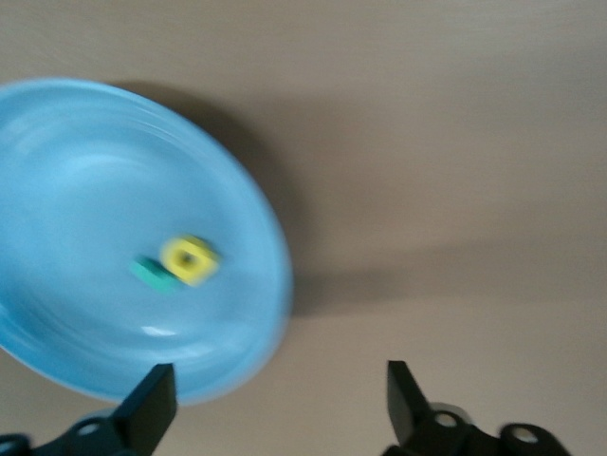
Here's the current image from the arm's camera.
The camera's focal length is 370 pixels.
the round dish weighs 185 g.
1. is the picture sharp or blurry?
a bit blurry
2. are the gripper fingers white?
no, they're black
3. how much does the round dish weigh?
the round dish weighs 185 g.
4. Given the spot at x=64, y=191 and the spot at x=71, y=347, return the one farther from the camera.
The spot at x=71, y=347.
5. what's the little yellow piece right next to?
a small teal piece
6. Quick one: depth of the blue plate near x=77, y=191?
20.6 centimeters.
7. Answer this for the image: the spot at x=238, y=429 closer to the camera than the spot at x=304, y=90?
No.
